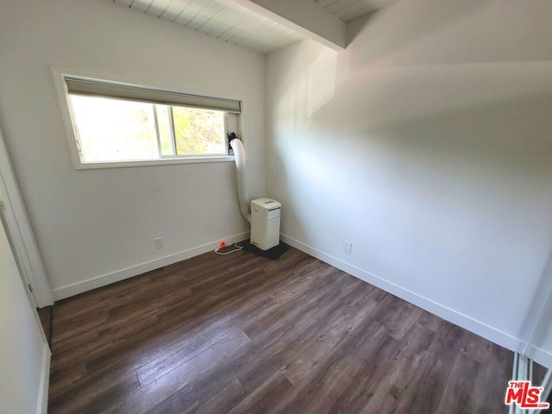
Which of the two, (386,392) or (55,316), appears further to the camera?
(55,316)

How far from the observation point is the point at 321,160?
252 centimetres

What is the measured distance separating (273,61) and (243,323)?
2.89 m

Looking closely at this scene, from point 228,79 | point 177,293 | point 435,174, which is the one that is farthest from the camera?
point 228,79

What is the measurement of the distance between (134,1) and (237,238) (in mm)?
2562

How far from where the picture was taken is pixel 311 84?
95.9 inches

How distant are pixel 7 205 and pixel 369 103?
9.68 feet

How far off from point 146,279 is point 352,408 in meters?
2.09

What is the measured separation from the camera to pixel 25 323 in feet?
4.04

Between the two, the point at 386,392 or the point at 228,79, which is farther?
the point at 228,79

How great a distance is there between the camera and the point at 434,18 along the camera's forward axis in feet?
5.23

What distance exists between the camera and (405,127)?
1840 millimetres

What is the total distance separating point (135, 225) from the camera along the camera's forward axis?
2.30 metres

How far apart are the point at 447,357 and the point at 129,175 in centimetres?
295

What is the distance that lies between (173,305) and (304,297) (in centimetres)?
116

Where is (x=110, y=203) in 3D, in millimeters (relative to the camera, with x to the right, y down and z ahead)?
(-1541, -28, 2121)

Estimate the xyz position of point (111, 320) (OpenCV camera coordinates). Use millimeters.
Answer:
(-1315, 908, 1819)

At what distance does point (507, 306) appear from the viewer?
1.59 metres

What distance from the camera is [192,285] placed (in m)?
2.27

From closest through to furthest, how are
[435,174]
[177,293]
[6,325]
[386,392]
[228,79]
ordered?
1. [6,325]
2. [386,392]
3. [435,174]
4. [177,293]
5. [228,79]

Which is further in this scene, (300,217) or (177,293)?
(300,217)

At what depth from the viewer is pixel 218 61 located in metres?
2.48

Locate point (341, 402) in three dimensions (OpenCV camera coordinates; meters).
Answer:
(0.37, 1.09, 1.27)
